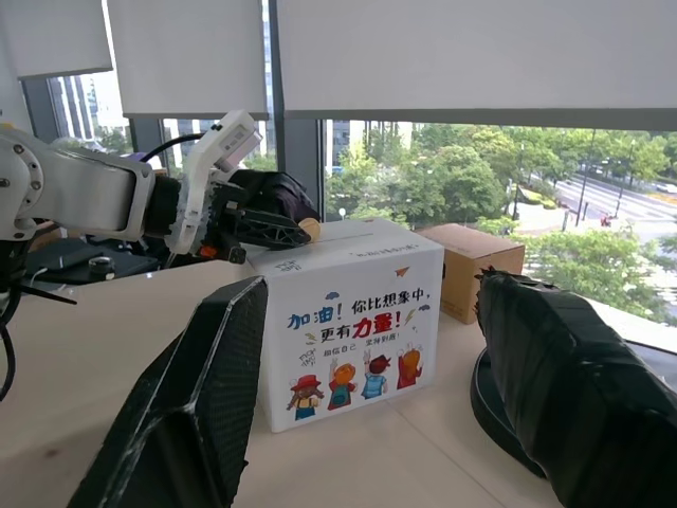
[request] Find the depth of the spot at pixel column 407, row 356.
[reply] 15.0 in
[request] Say whether the spot at pixel column 179, row 207 sits closer to the lens than the spot at pixel column 617, row 68 does. Yes or no?
[reply] yes
[request] Which is closer to the camera if you compare the spot at pixel column 480, row 76 and the spot at pixel column 209, row 336?
[reply] the spot at pixel column 209, row 336
[request] Identify the one closer to the camera: the spot at pixel column 169, row 191 or the spot at pixel column 333, row 427.
[reply] the spot at pixel column 169, row 191
[request] How far off is the spot at pixel column 169, row 191 from the spot at pixel column 333, row 427?
[reply] 9.4 in
